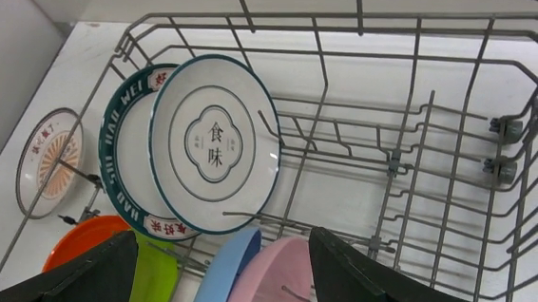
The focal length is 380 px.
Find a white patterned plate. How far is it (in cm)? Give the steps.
Position in the image: (213, 149)
Endpoints: (214, 54), (214, 233)
Size in pixels = 233 − 54 = 179 px
Real size ≈ 19.2 cm
Distance = focal length × real size / size in pixels = 380 × 19.2 / 179 = 40.8 cm
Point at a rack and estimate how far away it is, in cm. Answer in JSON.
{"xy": [408, 116], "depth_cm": 47.8}
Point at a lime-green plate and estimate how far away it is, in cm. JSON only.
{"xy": [154, 282], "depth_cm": 44.9}
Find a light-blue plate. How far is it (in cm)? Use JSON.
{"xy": [243, 246], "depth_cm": 28.4}
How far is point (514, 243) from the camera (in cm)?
38.0
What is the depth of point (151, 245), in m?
0.413
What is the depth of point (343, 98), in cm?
51.9
